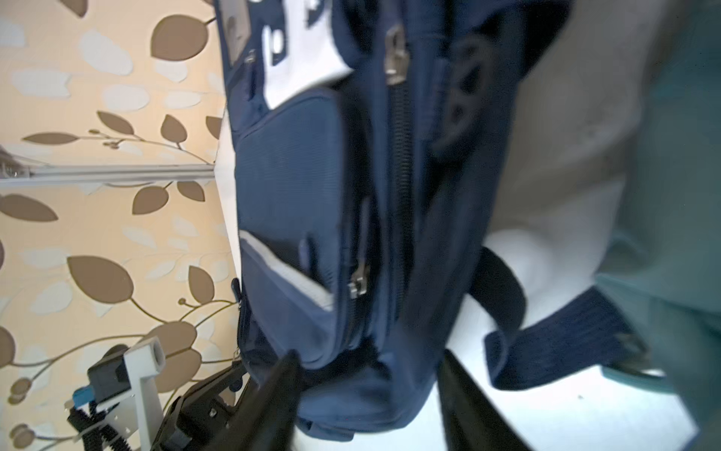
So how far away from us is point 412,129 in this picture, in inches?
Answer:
about 4.1 inches
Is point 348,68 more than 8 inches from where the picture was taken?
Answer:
nope
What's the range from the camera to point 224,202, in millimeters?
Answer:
about 661 millimeters
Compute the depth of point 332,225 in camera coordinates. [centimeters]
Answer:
about 13.6 centimeters
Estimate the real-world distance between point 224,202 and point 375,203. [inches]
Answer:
about 25.8 inches
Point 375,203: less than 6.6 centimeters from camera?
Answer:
nope
